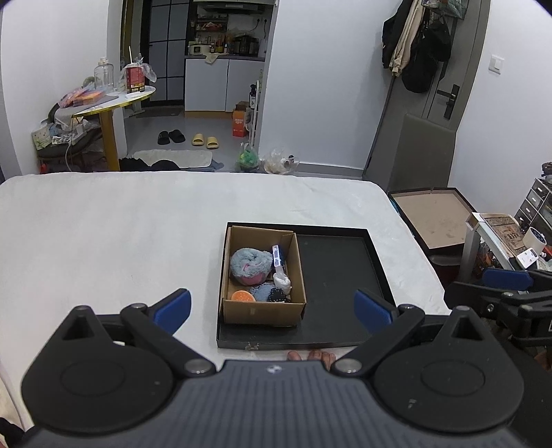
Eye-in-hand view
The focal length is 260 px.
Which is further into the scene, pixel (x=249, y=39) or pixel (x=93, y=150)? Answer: pixel (x=249, y=39)
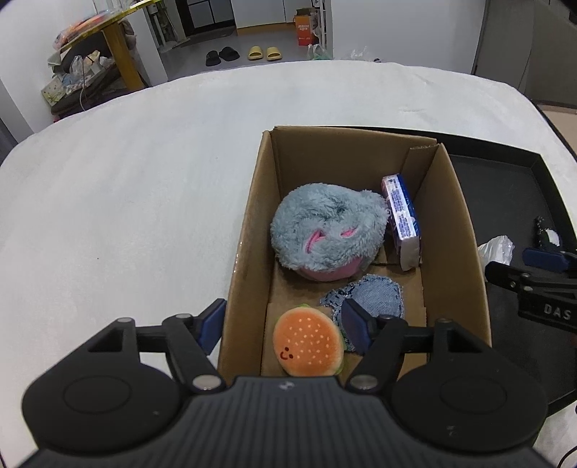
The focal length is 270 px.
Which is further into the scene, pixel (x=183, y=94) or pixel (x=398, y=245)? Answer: pixel (x=183, y=94)
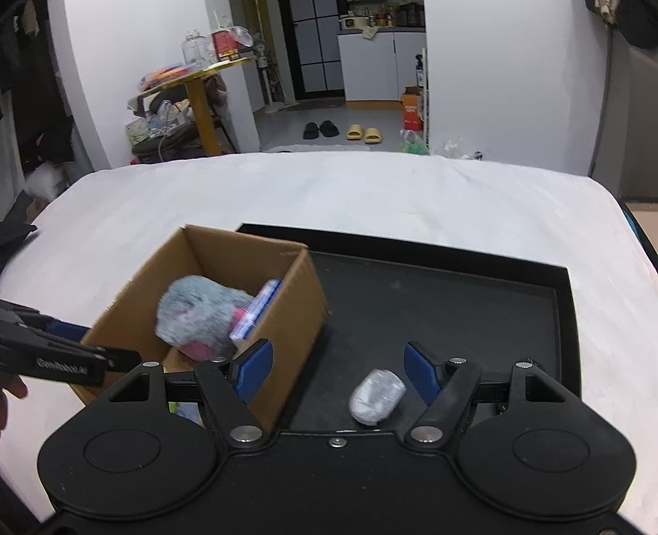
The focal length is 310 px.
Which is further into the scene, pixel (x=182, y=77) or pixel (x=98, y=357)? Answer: pixel (x=182, y=77)
